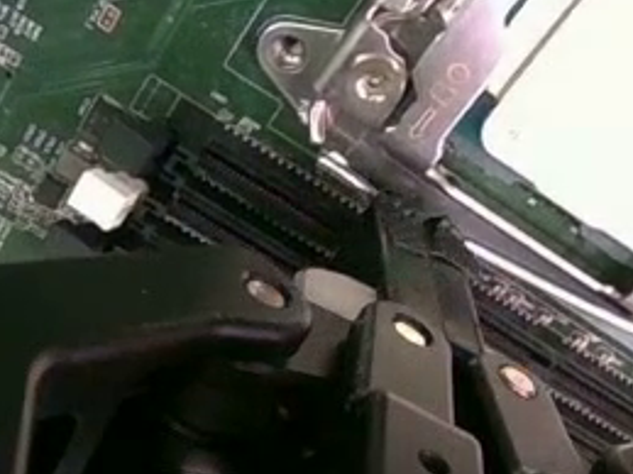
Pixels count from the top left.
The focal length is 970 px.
the surface at x=553, y=64 distance from the surface at x=162, y=79	5.9 cm.
extra camera distance the surface at x=531, y=57 compared to the surface at x=226, y=365	3.4 cm.
viewer distance to the surface at x=108, y=111	15.5 cm.
depth to the surface at x=155, y=377	9.9 cm.
more distant: the surface at x=553, y=64 or the surface at x=617, y=428	The surface at x=617, y=428.
distance camera to the surface at x=162, y=79	15.2 cm.
